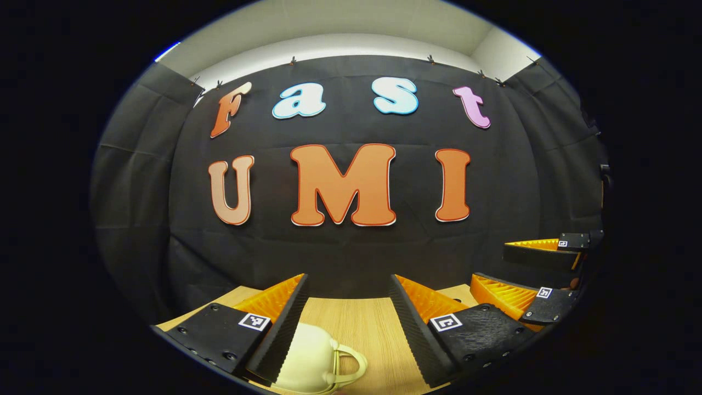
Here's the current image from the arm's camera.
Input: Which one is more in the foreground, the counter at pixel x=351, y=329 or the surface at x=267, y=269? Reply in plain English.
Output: When the counter at pixel x=351, y=329 and the surface at x=267, y=269 are compared by distance to the camera, the closer is the counter at pixel x=351, y=329.
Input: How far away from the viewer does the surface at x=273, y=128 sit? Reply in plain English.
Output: From the lens, the surface at x=273, y=128 is about 50.7 centimeters away.
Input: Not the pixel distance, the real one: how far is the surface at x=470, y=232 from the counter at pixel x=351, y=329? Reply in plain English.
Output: Measured in 3D, the distance from the surface at x=470, y=232 to the counter at pixel x=351, y=329 is 54.8 centimeters.
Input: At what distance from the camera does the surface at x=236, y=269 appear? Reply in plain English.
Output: The distance between the lens and the surface at x=236, y=269 is 56.3 centimeters.
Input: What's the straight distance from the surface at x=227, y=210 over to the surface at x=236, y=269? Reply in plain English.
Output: The real-world distance between the surface at x=227, y=210 and the surface at x=236, y=269 is approximately 29.5 centimeters.
